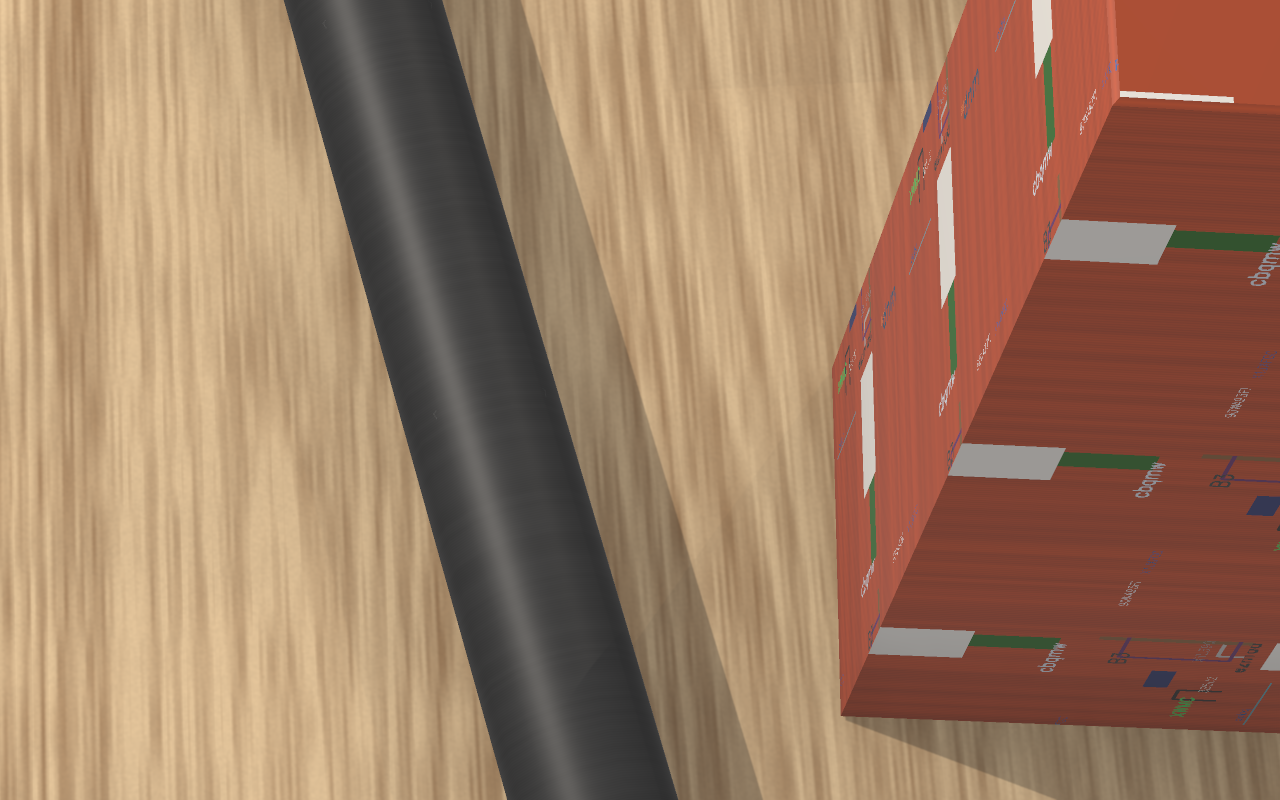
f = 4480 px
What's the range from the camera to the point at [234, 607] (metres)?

0.689

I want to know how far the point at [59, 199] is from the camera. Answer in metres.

0.715

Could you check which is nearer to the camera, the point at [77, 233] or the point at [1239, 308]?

point at [1239, 308]

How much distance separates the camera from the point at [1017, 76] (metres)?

0.574

